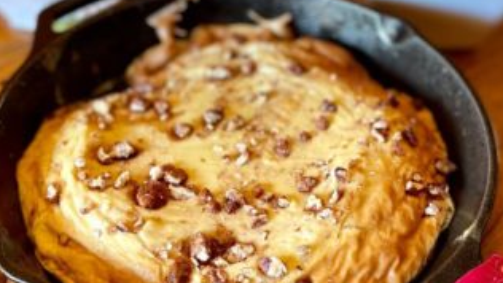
Range to the baked pancake at 237,188? Give it in cm. A rough figure will do. Answer in a sentence. It's about 55 centimetres away.
what depth is point 446,172 at
Give it in cm. A rough figure will do. Answer in a sentence. I'd say 58 centimetres.
Estimate the distance between the camera and point 269,266. Give it in cm. A rough figure will do. Tell me briefly. Approximately 52 centimetres.
From where this photo was taken, how far away is point 408,135? Give it in cm. A rough figure will do. Tell me briefly. Depth: 58 centimetres.
Along the viewing direction, how far away is point 271,261? Give it in cm. A rough figure will do. Tell me briefly. Maybe 52 centimetres.
